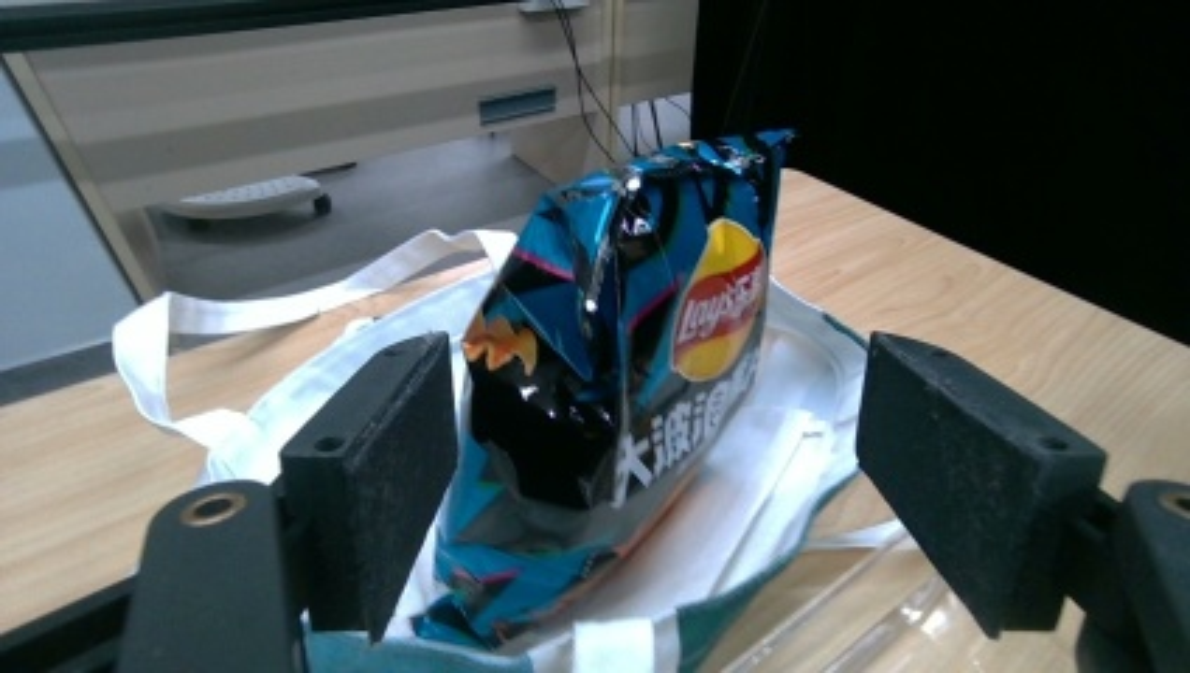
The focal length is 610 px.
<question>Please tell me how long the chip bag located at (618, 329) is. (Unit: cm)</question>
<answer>approx. 15.4 cm</answer>
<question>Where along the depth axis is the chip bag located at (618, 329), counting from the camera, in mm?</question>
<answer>approx. 175 mm</answer>
